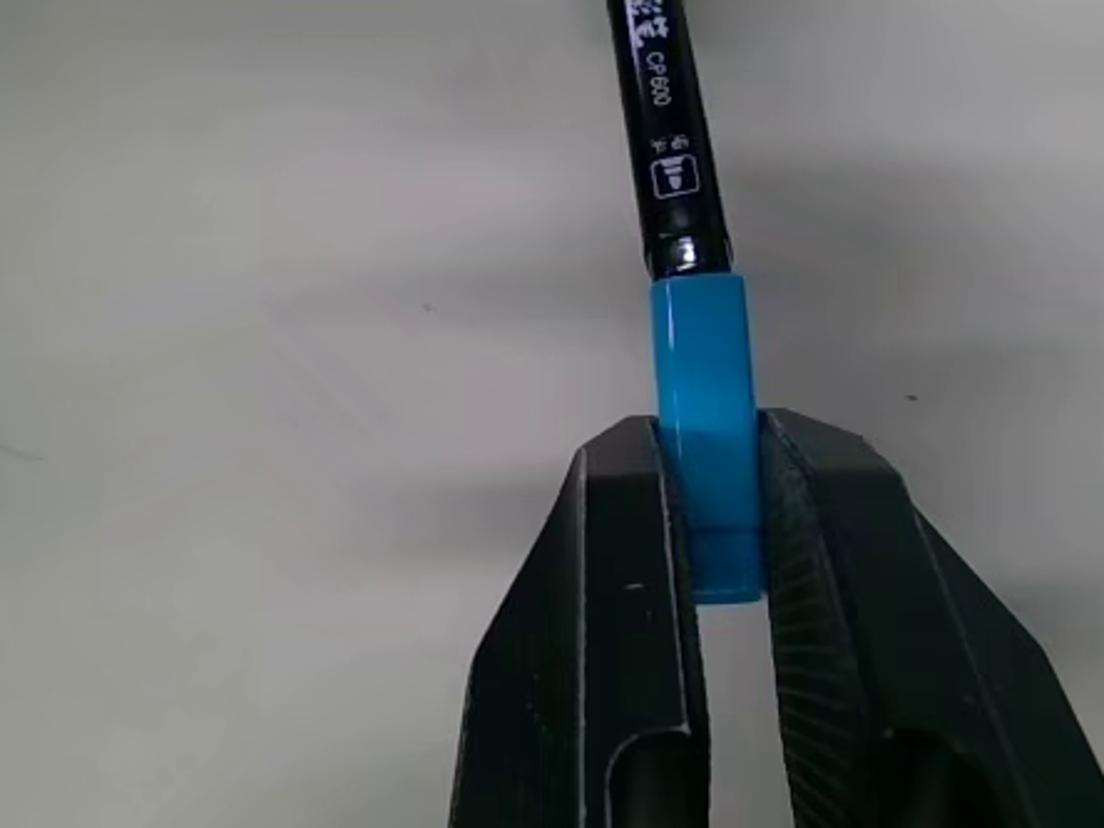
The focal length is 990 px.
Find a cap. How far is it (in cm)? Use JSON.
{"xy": [702, 399], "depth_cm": 9.8}
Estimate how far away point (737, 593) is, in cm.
9.2
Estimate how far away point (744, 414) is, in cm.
9.7
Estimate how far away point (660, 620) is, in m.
0.07
